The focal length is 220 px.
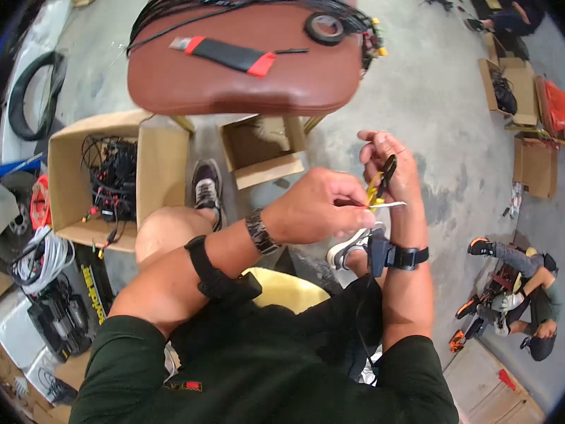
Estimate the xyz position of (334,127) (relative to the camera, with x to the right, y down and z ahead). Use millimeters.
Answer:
(189, -309, 738)

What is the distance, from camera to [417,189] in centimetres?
27.9

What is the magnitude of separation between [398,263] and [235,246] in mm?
254

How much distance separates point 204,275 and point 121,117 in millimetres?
556

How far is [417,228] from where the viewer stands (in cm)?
28.6

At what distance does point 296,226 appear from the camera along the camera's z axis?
0.713 feet

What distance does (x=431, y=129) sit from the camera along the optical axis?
2.485ft

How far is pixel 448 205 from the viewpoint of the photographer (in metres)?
0.858

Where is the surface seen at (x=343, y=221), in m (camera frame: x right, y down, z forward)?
(0.062, 0.009, 0.218)

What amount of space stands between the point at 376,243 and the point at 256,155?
485 mm

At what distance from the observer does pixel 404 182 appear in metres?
0.272

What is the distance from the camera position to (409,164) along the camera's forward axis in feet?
0.904

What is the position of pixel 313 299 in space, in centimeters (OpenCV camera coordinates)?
(8.2, 23.1, 53.8)

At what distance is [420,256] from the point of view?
0.943 ft

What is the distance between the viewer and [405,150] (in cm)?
28.4
